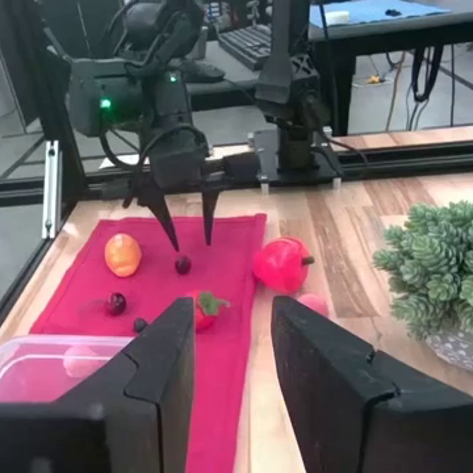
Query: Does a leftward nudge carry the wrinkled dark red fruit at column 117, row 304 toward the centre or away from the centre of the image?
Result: away from the centre
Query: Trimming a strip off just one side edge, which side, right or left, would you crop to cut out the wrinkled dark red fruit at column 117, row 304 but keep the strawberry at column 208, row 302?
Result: left
